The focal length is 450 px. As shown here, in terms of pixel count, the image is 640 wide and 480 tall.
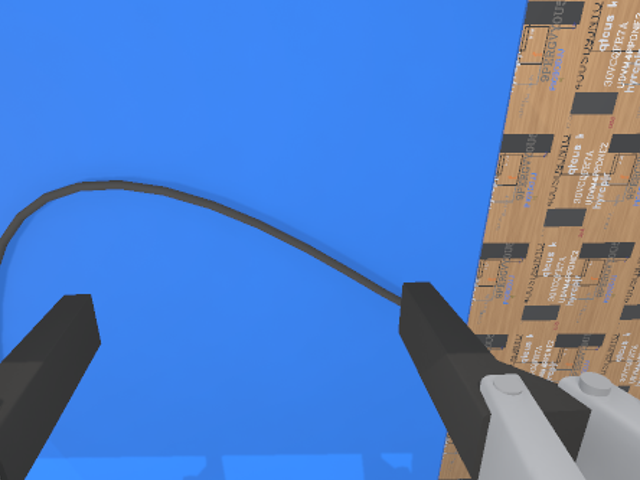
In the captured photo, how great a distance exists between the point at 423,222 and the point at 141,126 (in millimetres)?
150

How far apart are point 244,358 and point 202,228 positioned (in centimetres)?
8.4

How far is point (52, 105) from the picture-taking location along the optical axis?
7.94 inches

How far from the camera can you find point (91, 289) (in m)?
0.238

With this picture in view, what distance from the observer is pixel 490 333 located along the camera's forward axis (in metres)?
1.215

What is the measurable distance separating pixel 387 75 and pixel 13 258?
21.2 cm

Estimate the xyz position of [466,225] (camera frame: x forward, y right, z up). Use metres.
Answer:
(0.249, 0.076, 0.007)

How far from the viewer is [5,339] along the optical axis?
24.3 cm

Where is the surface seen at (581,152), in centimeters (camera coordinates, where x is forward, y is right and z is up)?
(105.8, 56.6, 19.1)

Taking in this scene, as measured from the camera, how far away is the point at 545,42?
37.86 inches

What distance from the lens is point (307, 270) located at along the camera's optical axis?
0.248 metres

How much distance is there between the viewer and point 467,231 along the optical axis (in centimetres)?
25.0

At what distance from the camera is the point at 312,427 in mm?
290

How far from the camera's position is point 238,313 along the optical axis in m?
0.253

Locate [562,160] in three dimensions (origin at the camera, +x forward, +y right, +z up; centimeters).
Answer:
(106.0, 52.9, 17.4)
